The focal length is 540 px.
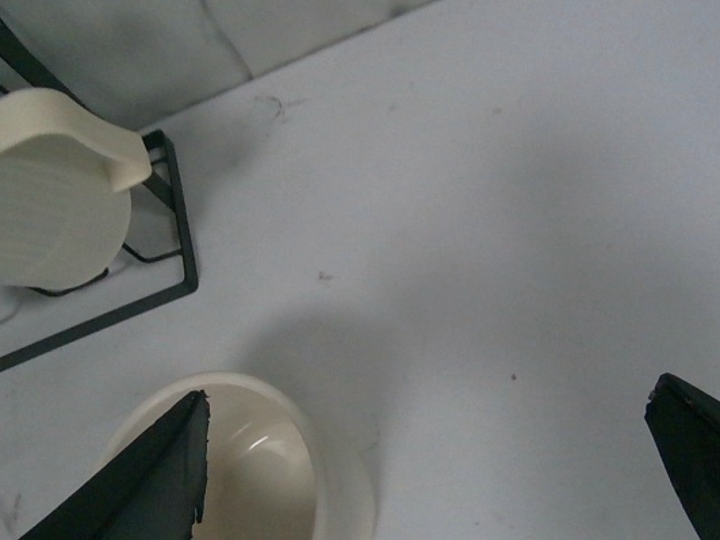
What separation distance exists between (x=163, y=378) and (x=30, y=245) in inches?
4.56

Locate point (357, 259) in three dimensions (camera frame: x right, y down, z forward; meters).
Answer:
(-0.001, -0.006, 0.312)

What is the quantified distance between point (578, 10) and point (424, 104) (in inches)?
4.74

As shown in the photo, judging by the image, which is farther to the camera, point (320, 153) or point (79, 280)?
point (320, 153)

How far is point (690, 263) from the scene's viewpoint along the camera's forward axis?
10.42 inches

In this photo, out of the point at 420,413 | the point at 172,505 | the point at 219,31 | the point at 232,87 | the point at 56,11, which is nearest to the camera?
the point at 172,505

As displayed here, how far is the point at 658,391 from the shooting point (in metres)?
0.097

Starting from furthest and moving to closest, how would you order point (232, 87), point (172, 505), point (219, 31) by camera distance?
1. point (232, 87)
2. point (219, 31)
3. point (172, 505)

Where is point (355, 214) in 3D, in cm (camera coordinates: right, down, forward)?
(-0.3, -3.3, 32.6)

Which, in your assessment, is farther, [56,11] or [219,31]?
[219,31]

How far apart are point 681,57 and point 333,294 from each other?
0.249 metres

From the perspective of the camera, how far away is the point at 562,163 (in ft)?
1.006

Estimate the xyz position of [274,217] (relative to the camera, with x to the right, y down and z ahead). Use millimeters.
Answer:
(-54, -33, 340)

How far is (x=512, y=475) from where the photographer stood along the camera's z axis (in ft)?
0.800

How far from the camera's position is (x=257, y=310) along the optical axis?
0.314 metres

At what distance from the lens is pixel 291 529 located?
0.845 feet

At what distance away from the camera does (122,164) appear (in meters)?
0.256

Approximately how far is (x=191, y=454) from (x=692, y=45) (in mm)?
362

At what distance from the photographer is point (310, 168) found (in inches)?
13.75

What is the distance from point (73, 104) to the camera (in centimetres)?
20.5

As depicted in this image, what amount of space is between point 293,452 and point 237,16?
260 millimetres

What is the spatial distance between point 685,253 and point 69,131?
0.927 feet
